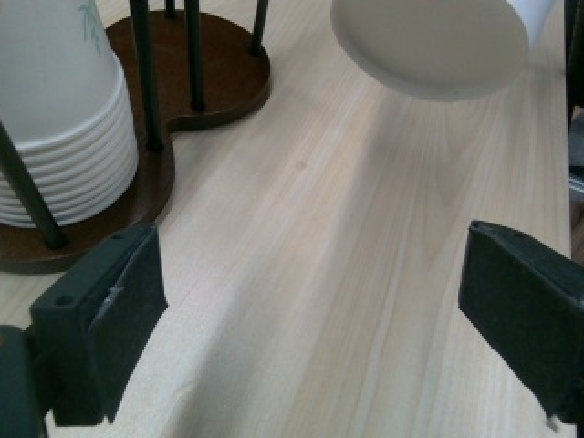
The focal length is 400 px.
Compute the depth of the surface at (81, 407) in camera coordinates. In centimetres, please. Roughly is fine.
7 centimetres.
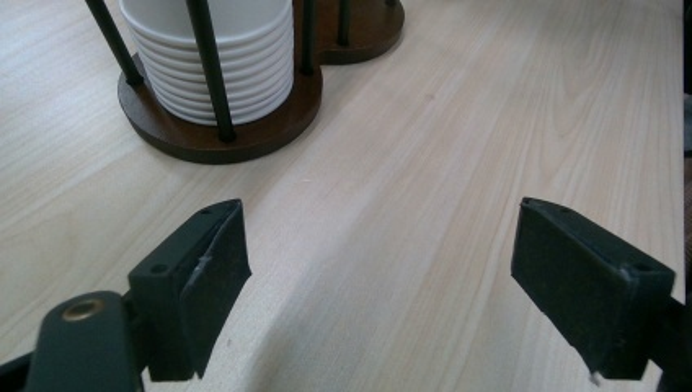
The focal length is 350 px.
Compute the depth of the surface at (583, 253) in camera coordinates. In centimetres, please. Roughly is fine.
7 centimetres.
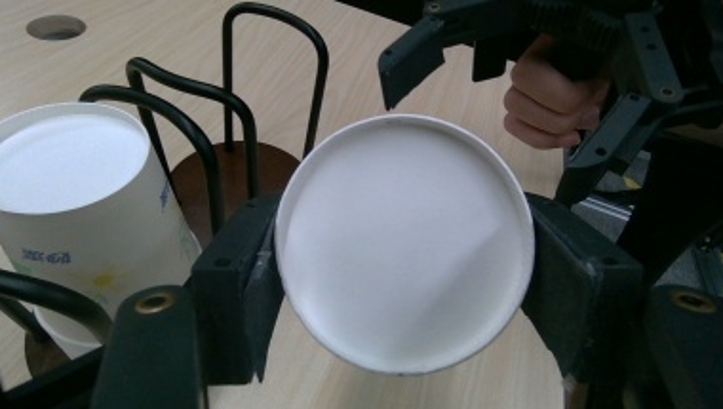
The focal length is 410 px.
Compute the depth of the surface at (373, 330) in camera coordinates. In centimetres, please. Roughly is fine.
8 centimetres.
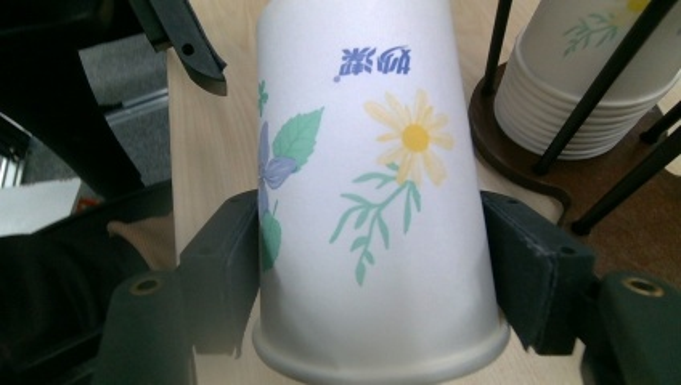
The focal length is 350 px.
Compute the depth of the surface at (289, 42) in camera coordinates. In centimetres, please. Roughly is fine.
7 centimetres.
